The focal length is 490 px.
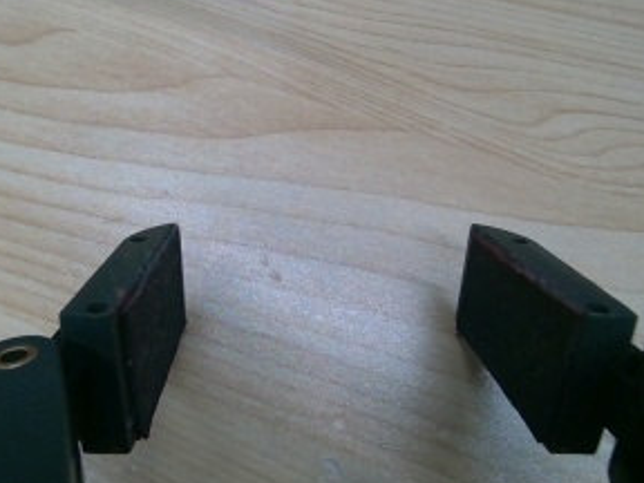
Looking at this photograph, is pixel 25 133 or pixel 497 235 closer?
pixel 497 235

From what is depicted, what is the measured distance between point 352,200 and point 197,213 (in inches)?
1.55

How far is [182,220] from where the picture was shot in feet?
0.392

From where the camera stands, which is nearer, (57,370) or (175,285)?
(57,370)

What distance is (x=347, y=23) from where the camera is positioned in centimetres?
15.8

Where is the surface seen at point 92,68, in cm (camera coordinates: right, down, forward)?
(-7.0, -5.3, 14.2)

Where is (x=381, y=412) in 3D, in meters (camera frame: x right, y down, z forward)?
(0.012, 0.035, 0.102)

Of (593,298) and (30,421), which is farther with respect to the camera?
(593,298)

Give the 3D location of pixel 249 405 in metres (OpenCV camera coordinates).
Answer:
(-0.015, 0.034, 0.100)

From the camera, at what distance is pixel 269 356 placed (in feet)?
0.346

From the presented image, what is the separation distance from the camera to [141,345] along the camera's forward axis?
0.227 ft

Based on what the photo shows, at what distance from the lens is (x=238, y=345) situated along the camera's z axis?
0.106 meters

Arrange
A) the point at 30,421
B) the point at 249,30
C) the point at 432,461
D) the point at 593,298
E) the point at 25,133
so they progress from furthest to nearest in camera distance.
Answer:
1. the point at 249,30
2. the point at 25,133
3. the point at 432,461
4. the point at 593,298
5. the point at 30,421

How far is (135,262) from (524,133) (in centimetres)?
11.3

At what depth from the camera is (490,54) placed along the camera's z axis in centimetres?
15.5

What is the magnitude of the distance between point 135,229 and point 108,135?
0.106 feet

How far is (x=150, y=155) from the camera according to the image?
128 millimetres

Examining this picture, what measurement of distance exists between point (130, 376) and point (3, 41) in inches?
5.37

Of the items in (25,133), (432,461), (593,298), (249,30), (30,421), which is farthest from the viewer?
(249,30)

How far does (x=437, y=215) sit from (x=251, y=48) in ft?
0.256

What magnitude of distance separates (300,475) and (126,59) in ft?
0.415

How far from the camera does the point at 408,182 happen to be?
0.426ft

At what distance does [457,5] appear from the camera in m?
0.166
